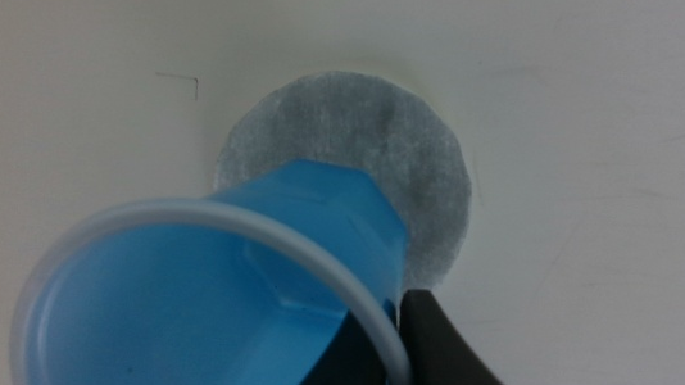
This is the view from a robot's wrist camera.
Query: Give the pixel coordinates of the mat.
Result: [373, 152]
Query: Locate the cup and estimate the distance from the camera (cm).
Result: [218, 307], 17.1 centimeters
Query: Can you see whether the surface at [169, 250] or the surface at [388, 340] is farther from the camera? Reply in plain English.
Result: Looks like the surface at [169, 250].
